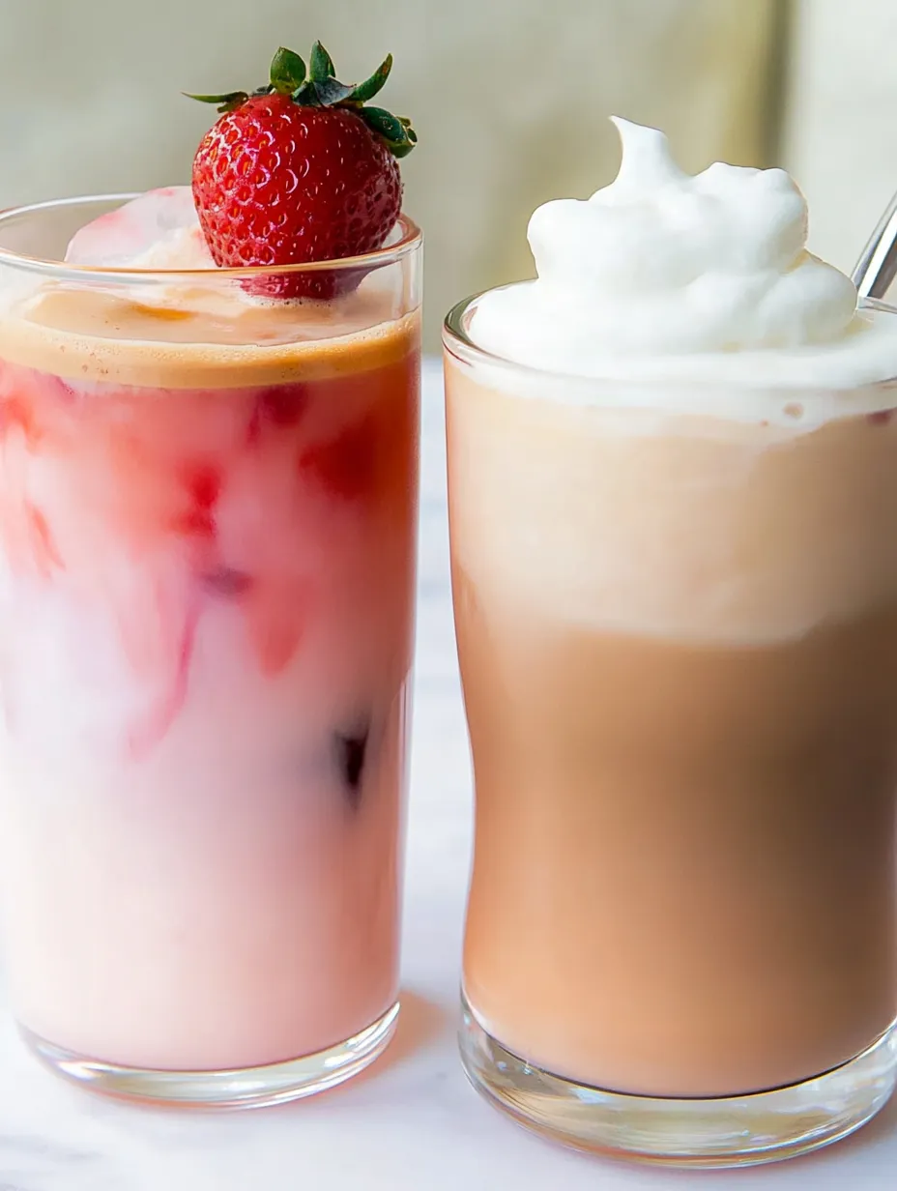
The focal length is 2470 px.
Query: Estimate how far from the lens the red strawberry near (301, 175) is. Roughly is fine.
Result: 0.40 m
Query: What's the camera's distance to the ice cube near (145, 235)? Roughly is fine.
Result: 0.44 m
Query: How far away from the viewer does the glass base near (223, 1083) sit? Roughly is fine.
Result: 0.45 m
